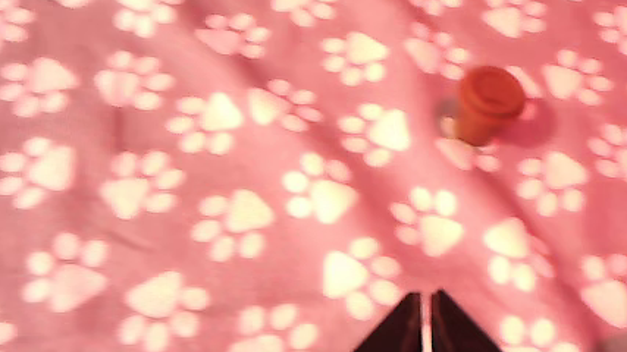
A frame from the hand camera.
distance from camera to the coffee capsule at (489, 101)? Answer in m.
Around 0.282 meters.
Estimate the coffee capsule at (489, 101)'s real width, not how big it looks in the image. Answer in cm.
Around 3.5 centimeters.
